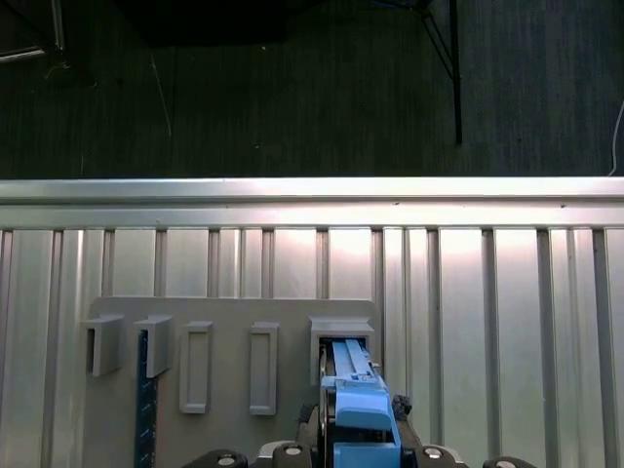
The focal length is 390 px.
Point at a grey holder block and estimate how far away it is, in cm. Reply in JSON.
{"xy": [196, 340], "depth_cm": 26.1}
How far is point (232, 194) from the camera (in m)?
0.282
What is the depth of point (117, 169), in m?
1.104
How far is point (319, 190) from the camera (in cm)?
28.2
